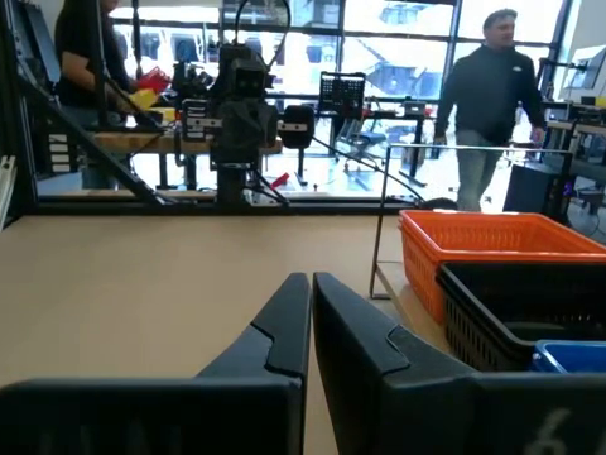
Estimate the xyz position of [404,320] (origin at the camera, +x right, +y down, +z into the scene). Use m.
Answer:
(0.096, 0.088, 0.397)

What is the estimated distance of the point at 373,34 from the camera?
12.278 feet

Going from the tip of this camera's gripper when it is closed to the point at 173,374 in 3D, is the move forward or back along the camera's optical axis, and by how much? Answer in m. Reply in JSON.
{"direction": "forward", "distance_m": 0.242}

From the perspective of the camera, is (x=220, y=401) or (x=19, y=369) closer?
(x=220, y=401)

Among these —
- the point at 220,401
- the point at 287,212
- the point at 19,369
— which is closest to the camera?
the point at 220,401

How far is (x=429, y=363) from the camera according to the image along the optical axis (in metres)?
0.062

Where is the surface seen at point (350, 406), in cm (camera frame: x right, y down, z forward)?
(0.8, 3.1, 7.2)

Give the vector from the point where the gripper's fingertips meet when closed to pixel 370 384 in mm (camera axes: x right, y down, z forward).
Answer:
(5, 4, -48)

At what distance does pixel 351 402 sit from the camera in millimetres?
71

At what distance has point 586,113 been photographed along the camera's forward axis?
11.713ft

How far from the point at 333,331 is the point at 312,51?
394.1cm

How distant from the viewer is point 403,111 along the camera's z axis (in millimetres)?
3883

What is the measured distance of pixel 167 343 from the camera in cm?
39.3

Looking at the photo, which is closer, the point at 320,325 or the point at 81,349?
the point at 320,325

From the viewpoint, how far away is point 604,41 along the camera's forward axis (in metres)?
3.556

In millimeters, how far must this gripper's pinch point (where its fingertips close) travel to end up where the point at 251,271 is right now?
454

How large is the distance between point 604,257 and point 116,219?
0.685 m

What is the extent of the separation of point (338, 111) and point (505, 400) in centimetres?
364.5

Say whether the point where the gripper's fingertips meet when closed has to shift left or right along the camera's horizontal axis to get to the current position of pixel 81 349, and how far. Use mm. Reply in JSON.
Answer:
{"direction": "left", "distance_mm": 213}

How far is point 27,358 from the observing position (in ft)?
1.165

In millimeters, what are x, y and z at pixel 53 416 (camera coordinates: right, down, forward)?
(-21, 16, 33)

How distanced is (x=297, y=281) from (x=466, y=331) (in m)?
0.253

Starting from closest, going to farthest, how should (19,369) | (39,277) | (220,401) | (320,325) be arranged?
(220,401) → (320,325) → (19,369) → (39,277)

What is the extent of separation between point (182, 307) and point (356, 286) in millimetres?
219

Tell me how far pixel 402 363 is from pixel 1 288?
549 millimetres

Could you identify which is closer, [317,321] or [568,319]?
[317,321]

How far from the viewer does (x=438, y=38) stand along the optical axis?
3.883 m
